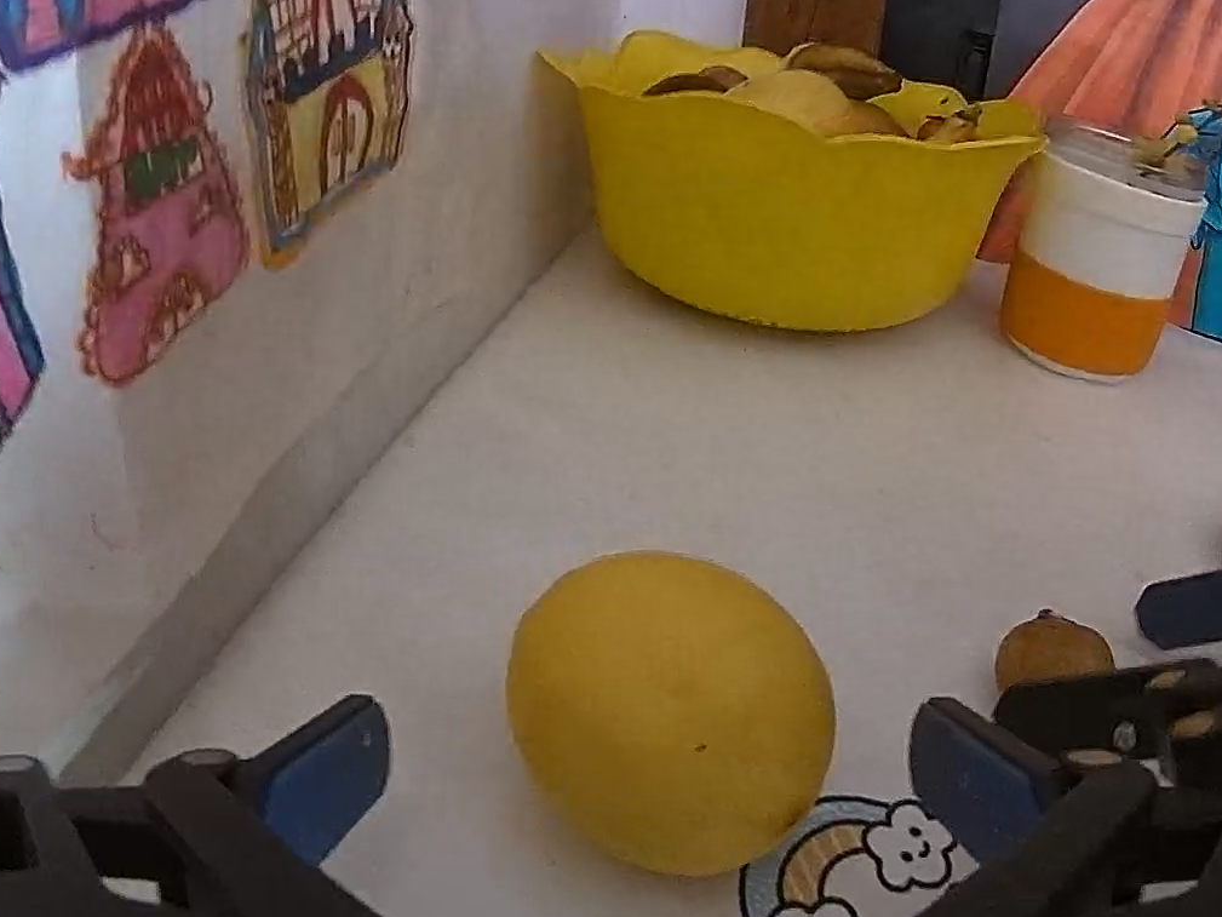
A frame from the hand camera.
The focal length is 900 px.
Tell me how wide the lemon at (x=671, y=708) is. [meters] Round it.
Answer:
0.06 meters
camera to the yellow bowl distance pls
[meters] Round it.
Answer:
0.30 meters
